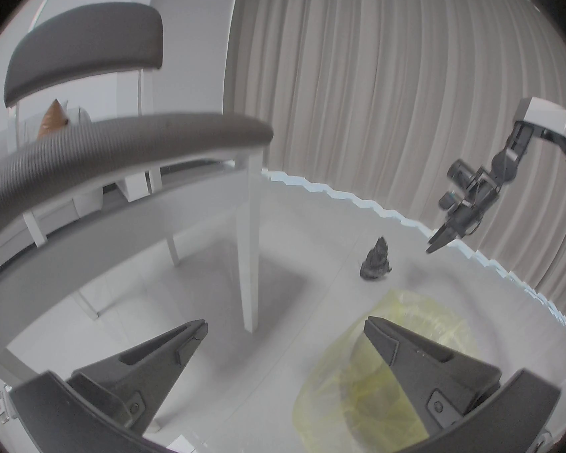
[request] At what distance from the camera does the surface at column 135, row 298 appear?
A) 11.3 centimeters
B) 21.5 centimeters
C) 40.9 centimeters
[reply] C
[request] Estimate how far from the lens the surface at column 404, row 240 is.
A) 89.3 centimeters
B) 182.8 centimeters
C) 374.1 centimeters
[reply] A
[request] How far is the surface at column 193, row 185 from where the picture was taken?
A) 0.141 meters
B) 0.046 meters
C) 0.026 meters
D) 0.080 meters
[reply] A
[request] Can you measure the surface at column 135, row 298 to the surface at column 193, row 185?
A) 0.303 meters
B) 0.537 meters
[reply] B
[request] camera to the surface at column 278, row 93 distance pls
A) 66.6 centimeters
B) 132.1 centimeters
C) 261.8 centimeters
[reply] B
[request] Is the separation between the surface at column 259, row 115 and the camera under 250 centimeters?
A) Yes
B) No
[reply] A
